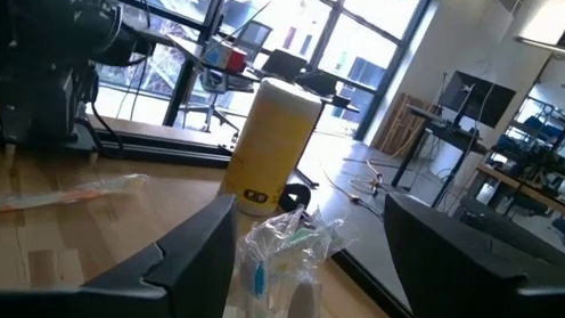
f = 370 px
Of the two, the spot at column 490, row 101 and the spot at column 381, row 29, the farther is the spot at column 381, row 29.
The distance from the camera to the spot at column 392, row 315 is 0.5 m.
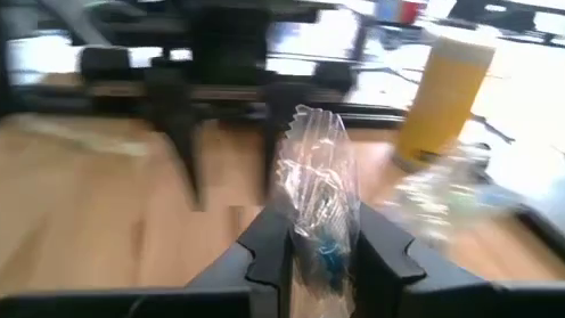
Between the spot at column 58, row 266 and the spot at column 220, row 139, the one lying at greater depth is the spot at column 220, row 139.
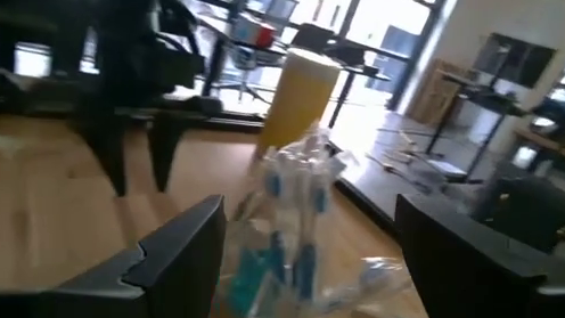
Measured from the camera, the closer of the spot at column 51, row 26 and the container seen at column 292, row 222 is the container seen at column 292, row 222.
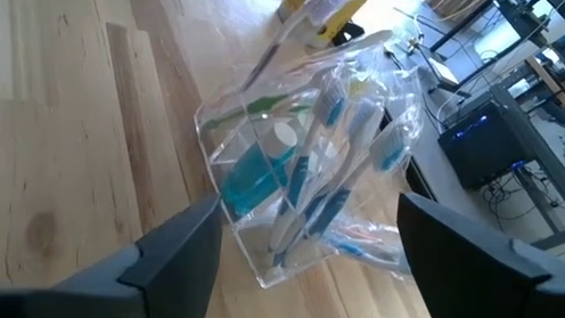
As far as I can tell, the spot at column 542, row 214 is 2.7 m from the camera.
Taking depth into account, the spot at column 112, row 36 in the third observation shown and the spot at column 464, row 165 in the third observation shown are 3.7 m apart.
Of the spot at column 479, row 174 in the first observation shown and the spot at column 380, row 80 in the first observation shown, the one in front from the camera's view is the spot at column 479, row 174 in the first observation shown.
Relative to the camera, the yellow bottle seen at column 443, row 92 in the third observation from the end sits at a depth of 0.5 m.
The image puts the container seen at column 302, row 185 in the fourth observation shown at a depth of 0.3 m.
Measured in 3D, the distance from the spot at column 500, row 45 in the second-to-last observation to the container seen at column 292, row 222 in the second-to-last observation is 3.6 m.
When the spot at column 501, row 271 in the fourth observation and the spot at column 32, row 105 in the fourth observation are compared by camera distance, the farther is the spot at column 32, row 105 in the fourth observation.
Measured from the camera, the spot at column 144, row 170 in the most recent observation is 0.3 m away.
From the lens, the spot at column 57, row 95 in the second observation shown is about 0.6 m away.
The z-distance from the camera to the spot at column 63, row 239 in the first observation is 0.4 m.
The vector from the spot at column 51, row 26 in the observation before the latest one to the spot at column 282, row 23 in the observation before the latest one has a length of 2.8 m.
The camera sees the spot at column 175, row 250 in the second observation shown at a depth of 0.4 m.
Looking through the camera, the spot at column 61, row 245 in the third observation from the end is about 0.4 m away.
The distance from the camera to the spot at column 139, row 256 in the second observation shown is 0.4 m.
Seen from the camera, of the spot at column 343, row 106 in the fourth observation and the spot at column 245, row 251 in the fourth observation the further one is the spot at column 245, row 251 in the fourth observation.
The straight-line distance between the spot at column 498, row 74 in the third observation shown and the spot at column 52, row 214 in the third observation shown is 3.5 m.
